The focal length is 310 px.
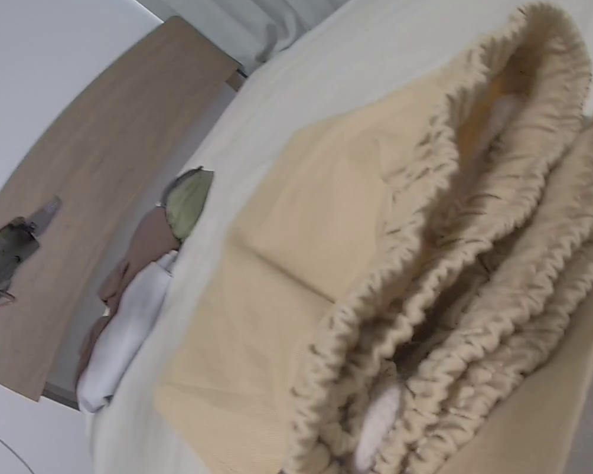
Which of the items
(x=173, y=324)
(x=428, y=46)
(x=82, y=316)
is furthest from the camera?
(x=82, y=316)

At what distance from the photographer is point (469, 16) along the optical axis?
0.237 m

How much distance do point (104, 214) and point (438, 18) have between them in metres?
1.030

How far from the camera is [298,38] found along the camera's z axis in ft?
3.870

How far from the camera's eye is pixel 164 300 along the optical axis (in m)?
0.442

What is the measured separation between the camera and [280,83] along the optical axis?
0.701m

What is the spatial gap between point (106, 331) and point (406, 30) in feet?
2.055

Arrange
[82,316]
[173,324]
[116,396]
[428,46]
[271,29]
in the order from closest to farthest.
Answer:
[428,46] → [173,324] → [116,396] → [82,316] → [271,29]

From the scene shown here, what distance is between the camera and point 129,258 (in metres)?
0.546

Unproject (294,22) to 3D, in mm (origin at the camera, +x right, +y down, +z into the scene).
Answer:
(-42, -870, 1136)

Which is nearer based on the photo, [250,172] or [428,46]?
[428,46]

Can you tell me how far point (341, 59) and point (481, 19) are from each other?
25.9 cm

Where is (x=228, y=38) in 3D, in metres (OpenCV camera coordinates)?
(-0.317, -0.848, 1.223)

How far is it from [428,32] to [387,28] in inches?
5.61

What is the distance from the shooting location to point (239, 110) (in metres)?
0.913

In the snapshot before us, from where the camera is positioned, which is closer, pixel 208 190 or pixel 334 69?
pixel 334 69

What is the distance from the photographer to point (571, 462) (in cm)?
4.8

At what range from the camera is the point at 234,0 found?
3.599 ft

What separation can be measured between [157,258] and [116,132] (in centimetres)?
77.3

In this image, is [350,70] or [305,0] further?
[305,0]

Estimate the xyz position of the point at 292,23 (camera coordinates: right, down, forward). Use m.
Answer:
(-0.052, -0.872, 1.144)

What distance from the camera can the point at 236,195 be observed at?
417 millimetres

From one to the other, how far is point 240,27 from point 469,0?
1184 millimetres
